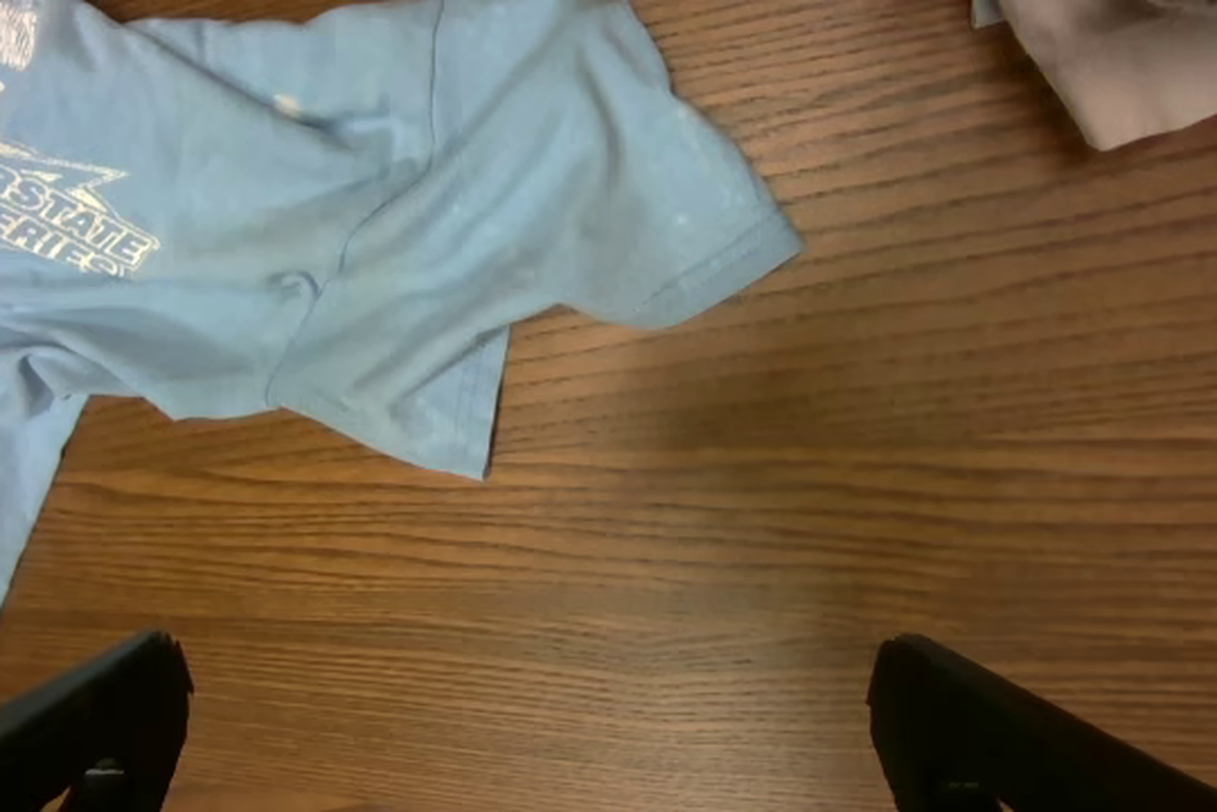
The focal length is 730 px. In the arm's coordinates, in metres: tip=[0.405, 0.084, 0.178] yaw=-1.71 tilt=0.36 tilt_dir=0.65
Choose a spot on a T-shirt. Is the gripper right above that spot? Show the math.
T-shirt: pixel (215, 217)
Going straight down, the gripper lands at: (660, 413)
Offset right in the picture ≈ -0.190 m
Offset up in the picture ≈ 0.072 m
Picture right, in the arm's axes = (cos(yaw), sin(yaw)) = (cos(-1.71), sin(-1.71)) = (-0.139, -0.990)
Picture up, in the arm's axes = (-sin(yaw), cos(yaw)) = (0.990, -0.139)
Move = offset right × picture right + offset up × picture up = -0.190 × (-0.139, -0.990) + 0.072 × (0.990, -0.139) = (0.098, 0.178) m
Goal = tip + move = (0.405, 0.084) + (0.098, 0.178) = (0.503, 0.262) m
Distance to move = √(0.098² + 0.178²) = 0.203 m
Lined up (within 0.02 m)? 0.203 ≥ 0.02, so no
